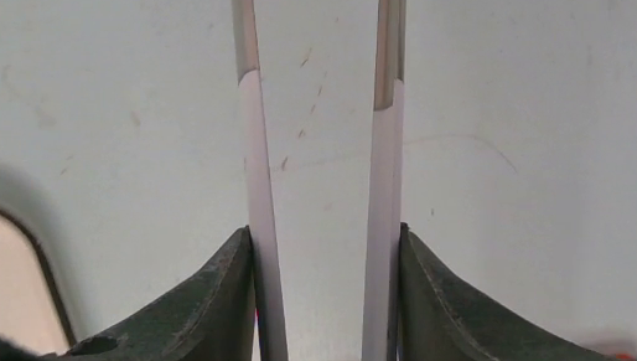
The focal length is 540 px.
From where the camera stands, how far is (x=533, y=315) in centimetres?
34.1

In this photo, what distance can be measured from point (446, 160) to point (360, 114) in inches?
2.31

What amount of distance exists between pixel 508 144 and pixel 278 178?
0.138 m

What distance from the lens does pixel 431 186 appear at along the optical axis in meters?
0.318

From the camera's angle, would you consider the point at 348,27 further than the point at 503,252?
No

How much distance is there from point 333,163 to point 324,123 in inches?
0.95

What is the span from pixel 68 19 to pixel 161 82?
58 millimetres

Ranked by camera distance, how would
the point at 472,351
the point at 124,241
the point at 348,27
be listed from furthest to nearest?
the point at 124,241 → the point at 348,27 → the point at 472,351

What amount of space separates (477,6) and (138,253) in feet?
0.799

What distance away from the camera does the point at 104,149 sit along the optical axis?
12.14 inches

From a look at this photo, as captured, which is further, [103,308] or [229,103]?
[103,308]

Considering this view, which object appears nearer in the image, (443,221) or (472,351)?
(472,351)

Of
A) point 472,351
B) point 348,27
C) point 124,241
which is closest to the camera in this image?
point 472,351

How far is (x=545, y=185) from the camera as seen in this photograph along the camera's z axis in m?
0.320

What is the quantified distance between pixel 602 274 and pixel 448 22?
0.189 metres

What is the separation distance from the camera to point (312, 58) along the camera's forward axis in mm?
299

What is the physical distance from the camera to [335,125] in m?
0.308

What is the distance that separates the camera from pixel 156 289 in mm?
330

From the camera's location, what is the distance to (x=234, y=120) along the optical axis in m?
0.306

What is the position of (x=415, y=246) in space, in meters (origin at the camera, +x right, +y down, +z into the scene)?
(0.024, 0.016, 0.129)

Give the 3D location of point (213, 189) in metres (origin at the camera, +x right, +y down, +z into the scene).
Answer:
(-0.061, 0.005, 0.315)

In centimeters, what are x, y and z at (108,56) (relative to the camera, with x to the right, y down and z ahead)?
(-11.5, -6.8, 29.6)

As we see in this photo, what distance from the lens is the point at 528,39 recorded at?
0.298m
